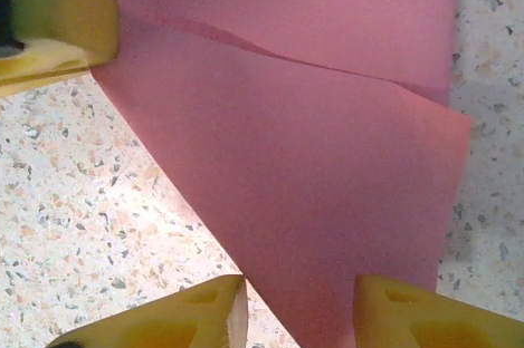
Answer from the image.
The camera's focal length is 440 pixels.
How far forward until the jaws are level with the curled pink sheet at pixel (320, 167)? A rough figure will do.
0.03 m.
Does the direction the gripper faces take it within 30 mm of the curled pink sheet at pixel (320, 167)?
Yes.
